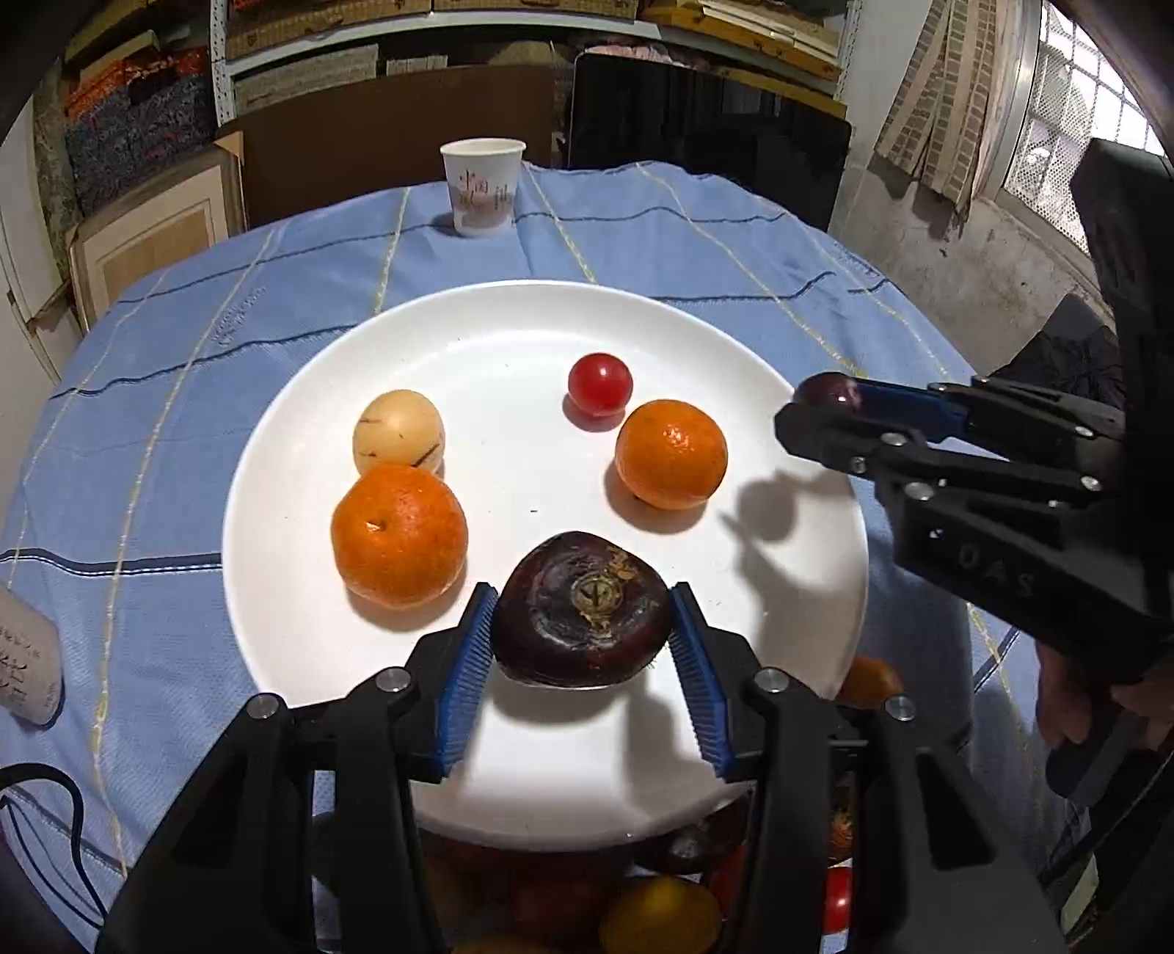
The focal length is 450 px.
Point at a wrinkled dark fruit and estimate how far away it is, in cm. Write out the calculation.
Position in the image: (580, 617)
Edge pixels: (506, 582), (654, 656)
Size in the image = sqrt((654 - 506)^2 + (656 - 582)^2) = 165 px
Real size ≈ 4.1 cm
Distance = focal length * real size / size in the image = 450 * 4.1 / 165 = 11.2 cm
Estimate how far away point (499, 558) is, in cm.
16.9
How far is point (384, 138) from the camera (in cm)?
80.0
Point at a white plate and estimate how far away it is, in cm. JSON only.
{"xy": [556, 770], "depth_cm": 12.2}
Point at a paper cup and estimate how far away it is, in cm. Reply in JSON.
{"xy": [478, 166], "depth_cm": 29.3}
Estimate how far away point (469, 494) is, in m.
0.183
